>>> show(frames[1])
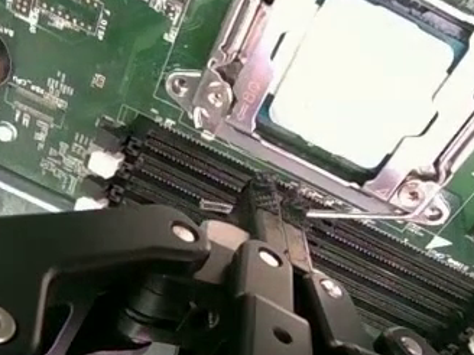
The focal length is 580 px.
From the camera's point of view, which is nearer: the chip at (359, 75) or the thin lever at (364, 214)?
chip
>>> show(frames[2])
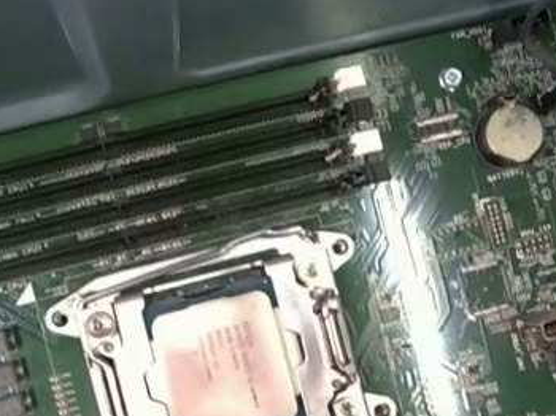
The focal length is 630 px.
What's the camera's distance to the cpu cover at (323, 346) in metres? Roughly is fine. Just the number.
0.20
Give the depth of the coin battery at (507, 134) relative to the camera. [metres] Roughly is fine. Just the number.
0.21
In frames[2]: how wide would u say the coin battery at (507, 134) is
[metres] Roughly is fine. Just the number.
0.02
